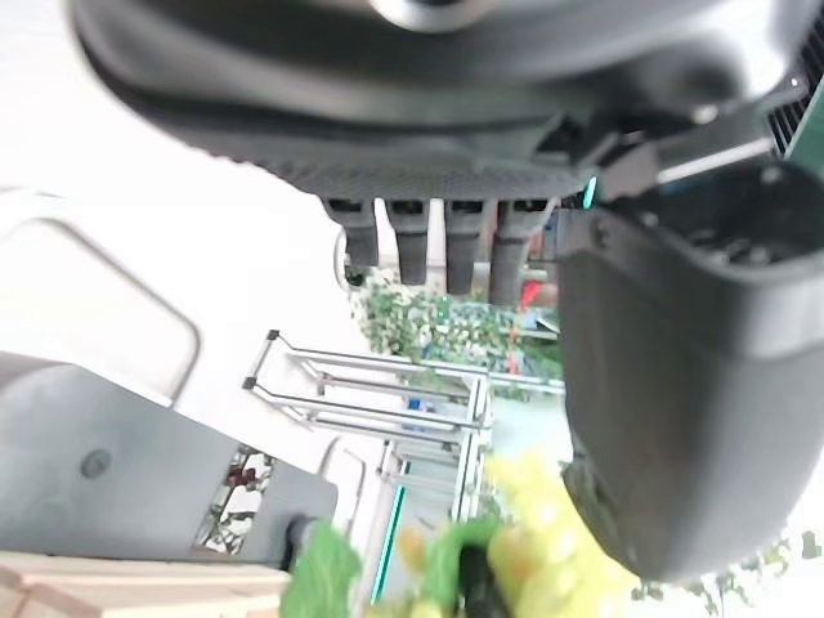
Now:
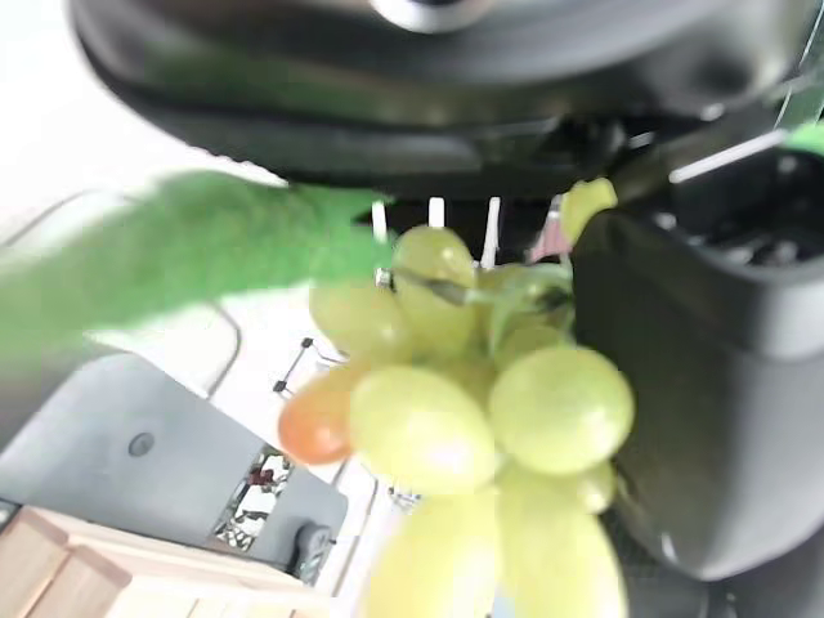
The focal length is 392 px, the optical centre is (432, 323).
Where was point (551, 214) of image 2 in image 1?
hidden
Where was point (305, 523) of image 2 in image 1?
[295, 517]
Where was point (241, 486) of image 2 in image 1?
[221, 489]
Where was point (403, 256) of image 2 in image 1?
moved
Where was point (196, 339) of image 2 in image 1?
[149, 342]
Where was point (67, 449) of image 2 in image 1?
[9, 480]
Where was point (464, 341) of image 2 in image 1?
moved
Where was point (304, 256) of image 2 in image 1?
moved
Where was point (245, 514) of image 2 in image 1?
[231, 516]
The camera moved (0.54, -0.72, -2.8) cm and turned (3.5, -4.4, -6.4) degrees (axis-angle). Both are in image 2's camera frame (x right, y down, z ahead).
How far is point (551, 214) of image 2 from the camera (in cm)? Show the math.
In image 1: hidden, so can't triangulate
Estimated depth ≈ 12.3 cm
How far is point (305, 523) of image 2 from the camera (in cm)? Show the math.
In image 1: (295, 517)
Lens distortion: small
With the camera's turn undone = (295, 517) rotated by (-3.5, 4.4, 6.4) degrees = (302, 527)
Disparity in y = 527 − 523 = 4 px, too small to triangulate
Estimated depth ≈ 69.5 cm
